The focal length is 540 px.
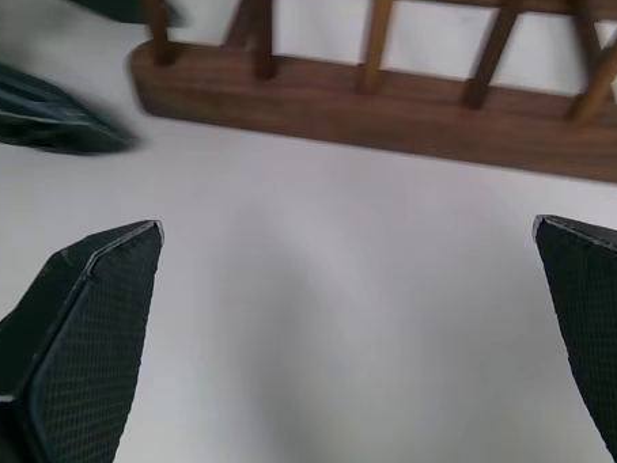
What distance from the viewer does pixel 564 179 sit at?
0.649 feet

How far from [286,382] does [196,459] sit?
0.030m

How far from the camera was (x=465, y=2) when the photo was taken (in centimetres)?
25.2

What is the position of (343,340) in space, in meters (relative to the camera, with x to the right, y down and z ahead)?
(0.010, 0.031, 0.158)

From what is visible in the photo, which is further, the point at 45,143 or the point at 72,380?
the point at 45,143

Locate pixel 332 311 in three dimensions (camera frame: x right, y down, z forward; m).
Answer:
(0.007, 0.024, 0.163)

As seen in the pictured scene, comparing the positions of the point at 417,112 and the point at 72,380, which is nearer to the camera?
the point at 72,380

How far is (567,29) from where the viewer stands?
0.247 m

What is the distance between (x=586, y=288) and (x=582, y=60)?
0.181 meters

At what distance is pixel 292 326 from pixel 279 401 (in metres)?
0.022

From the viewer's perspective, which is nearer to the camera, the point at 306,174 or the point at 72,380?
the point at 72,380

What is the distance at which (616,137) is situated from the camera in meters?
0.188

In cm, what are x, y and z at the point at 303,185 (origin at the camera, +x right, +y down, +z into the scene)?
(-0.2, -1.7, 19.2)

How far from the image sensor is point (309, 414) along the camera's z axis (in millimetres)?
147

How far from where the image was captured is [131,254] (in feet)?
0.282

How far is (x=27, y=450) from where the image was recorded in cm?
5.8

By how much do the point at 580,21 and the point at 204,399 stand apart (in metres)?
0.226

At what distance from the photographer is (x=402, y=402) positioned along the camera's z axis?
0.147 metres

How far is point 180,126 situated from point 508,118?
0.122 meters

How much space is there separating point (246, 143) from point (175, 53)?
0.138ft

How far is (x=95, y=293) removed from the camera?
71 millimetres
